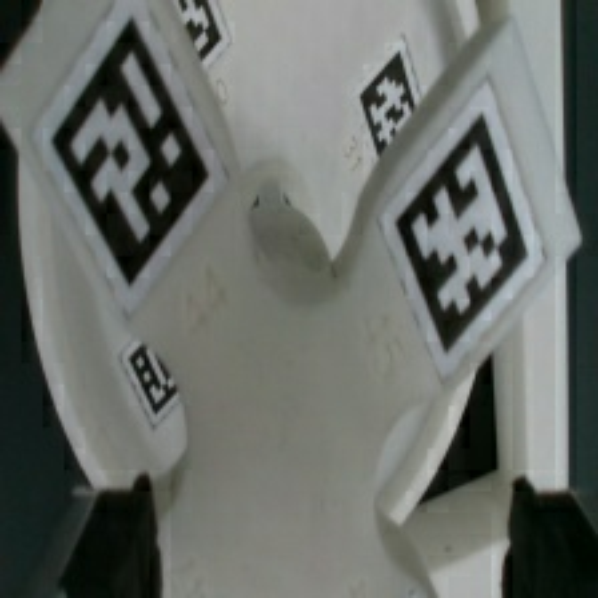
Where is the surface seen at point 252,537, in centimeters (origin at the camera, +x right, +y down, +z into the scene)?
(-1.1, 3.0, 9.2)

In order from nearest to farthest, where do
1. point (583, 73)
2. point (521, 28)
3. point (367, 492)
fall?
point (367, 492)
point (521, 28)
point (583, 73)

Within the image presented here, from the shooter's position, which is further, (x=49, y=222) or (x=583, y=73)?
(x=583, y=73)

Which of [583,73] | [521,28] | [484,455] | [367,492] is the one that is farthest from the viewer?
[484,455]

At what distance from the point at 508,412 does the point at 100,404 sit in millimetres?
197

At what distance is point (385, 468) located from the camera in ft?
0.725

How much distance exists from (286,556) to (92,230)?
55 millimetres

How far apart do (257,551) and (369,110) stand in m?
0.130

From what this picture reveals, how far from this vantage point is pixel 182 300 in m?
0.083

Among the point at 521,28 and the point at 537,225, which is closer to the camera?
the point at 537,225

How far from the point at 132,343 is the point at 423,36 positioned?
153mm

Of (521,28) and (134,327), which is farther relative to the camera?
(521,28)

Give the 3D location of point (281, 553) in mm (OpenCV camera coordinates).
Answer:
(-5, 32, 93)

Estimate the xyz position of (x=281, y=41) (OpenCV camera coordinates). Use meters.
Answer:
(-0.009, -0.061, 0.180)

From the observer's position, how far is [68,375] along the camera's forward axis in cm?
18.6

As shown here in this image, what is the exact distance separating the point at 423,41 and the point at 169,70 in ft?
0.457

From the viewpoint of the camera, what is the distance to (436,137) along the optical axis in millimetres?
81

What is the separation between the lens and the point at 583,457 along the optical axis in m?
0.237

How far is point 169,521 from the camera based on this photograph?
0.296 feet

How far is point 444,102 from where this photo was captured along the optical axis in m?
0.081

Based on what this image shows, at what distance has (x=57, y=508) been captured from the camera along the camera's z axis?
8.35 inches

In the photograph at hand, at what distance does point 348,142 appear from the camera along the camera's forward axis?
0.624 ft

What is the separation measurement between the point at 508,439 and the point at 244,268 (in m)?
0.183
